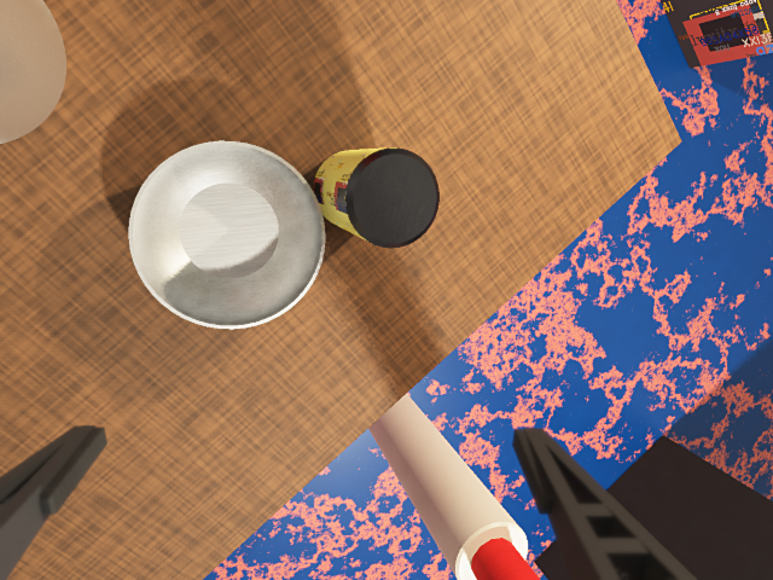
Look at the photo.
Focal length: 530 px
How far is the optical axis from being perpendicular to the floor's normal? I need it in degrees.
67

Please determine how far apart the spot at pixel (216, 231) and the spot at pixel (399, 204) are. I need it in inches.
6.5

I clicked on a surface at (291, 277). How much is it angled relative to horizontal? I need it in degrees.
53

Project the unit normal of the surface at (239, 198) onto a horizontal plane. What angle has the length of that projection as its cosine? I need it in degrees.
90

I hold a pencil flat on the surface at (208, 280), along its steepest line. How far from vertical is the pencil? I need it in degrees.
56

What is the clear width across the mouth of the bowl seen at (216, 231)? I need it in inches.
5.3

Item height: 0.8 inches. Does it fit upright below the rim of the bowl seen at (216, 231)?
yes

